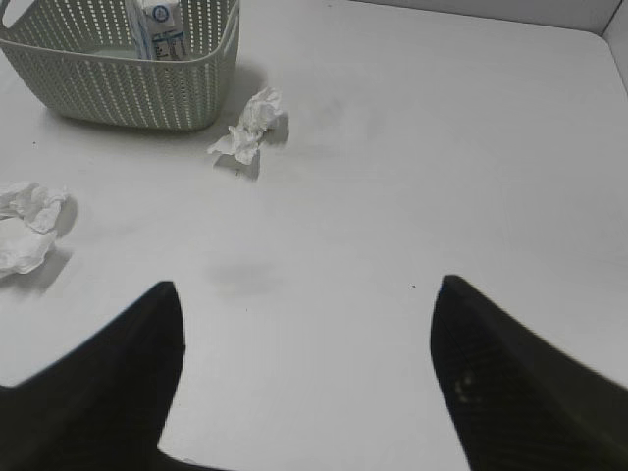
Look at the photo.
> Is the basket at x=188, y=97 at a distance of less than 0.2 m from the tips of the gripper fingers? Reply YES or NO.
NO
